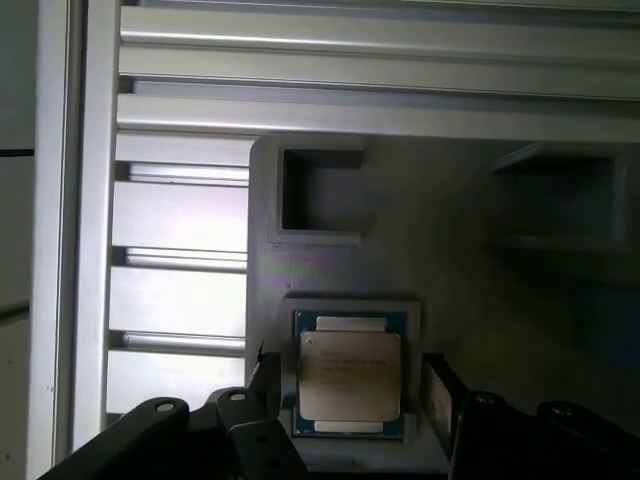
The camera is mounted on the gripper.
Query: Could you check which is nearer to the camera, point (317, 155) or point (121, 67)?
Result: point (317, 155)
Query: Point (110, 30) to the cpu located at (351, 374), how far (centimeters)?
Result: 18.8 centimetres
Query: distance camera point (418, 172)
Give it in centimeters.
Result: 17.5 centimetres
